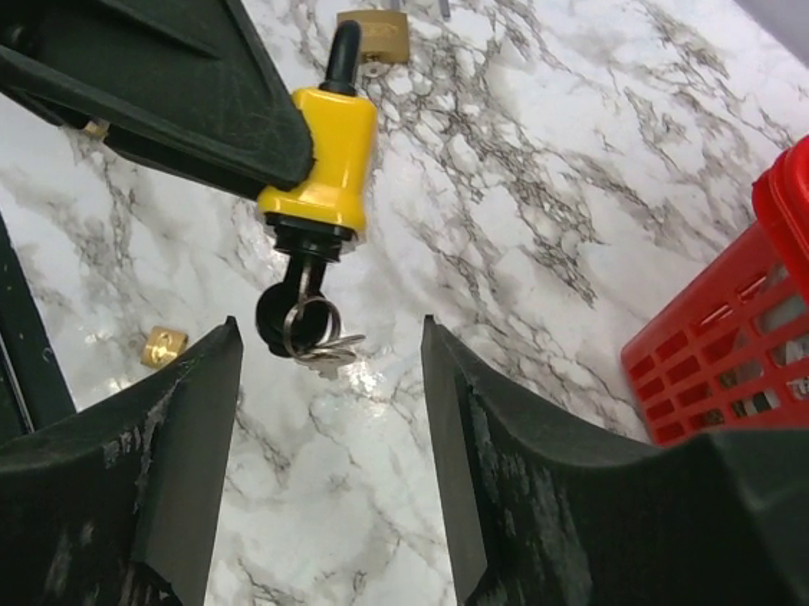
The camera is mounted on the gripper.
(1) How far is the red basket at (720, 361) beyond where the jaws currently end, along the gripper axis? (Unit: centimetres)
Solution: 6.6 cm.
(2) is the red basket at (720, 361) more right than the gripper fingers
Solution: Yes.
